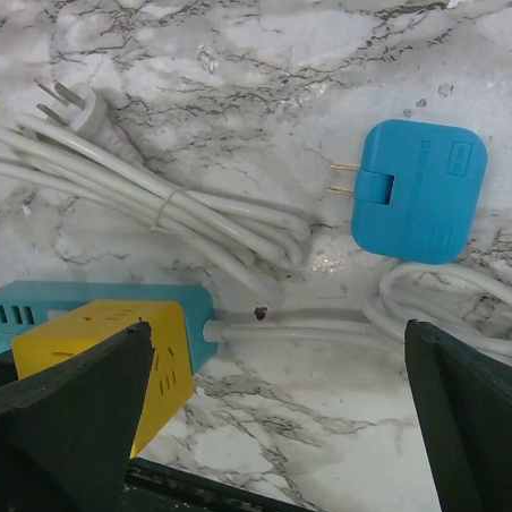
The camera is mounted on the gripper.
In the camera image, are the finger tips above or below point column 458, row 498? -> In the camera image, the finger tips are above point column 458, row 498.
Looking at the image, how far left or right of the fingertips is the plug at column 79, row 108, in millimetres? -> Probably 107 mm left.
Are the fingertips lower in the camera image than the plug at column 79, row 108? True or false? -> True.
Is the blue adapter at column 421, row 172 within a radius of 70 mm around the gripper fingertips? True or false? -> false
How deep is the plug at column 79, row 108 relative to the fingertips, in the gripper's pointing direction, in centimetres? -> Approximately 13.3 cm.
